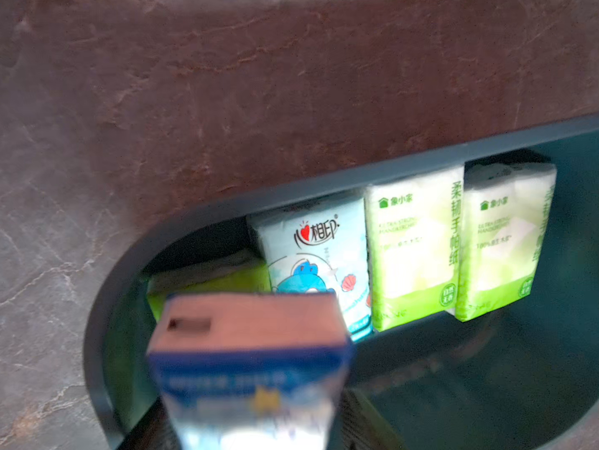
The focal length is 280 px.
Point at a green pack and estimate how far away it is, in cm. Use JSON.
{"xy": [507, 192], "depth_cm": 14.1}
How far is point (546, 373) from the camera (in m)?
0.176
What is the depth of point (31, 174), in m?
0.120
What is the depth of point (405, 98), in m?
0.148
